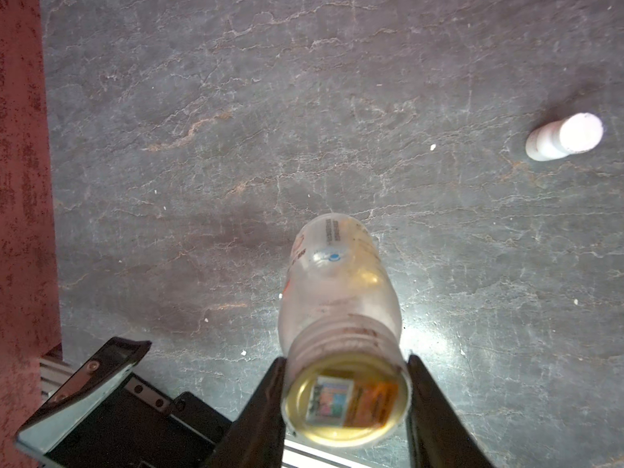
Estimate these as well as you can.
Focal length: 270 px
Input: I'm about to grab the small white bottle at (573, 135). How wide is it?
Output: Probably around 2.9 centimeters.
Input: what depth is the small white bottle at (573, 135) at
Output: Roughly 23.4 centimeters from the viewpoint.
